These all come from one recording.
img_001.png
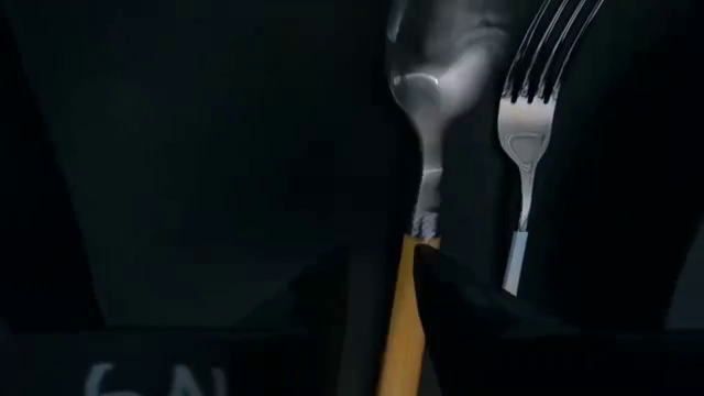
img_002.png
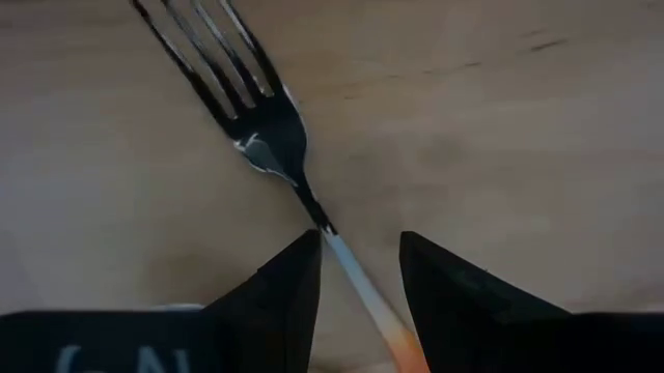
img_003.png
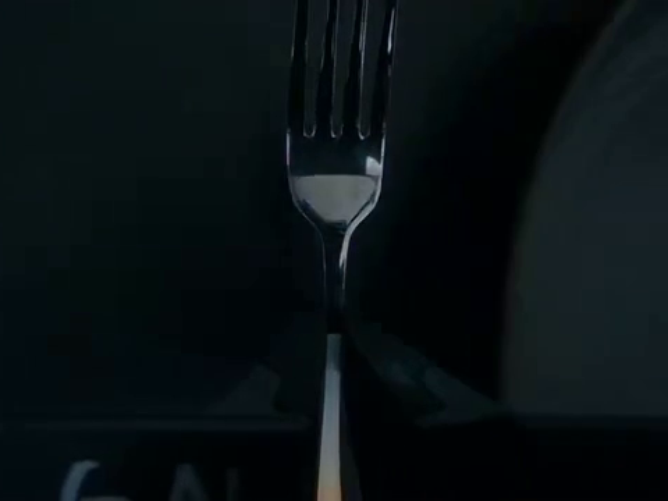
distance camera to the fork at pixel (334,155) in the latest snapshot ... 108 millimetres
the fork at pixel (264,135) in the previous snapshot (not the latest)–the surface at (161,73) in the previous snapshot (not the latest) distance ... 31 millimetres
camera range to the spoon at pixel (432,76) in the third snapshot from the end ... 106 millimetres
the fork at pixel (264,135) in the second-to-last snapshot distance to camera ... 97 millimetres
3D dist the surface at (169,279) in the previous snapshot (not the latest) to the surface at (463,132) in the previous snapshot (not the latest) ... 107 millimetres
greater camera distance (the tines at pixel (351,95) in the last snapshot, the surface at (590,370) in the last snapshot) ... The surface at (590,370) in the last snapshot
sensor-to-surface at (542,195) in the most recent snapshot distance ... 145 millimetres
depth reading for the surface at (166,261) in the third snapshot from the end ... 122 millimetres
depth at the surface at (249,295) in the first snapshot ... 129 millimetres
